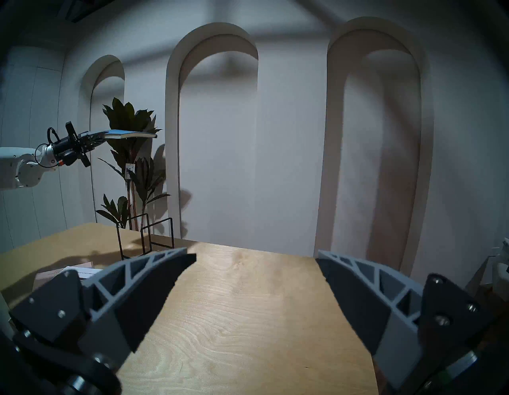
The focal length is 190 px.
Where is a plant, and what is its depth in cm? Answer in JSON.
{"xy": [117, 214], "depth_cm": 150.1}
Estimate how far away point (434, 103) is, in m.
1.082
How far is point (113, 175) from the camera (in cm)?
202.6
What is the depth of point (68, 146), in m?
0.448
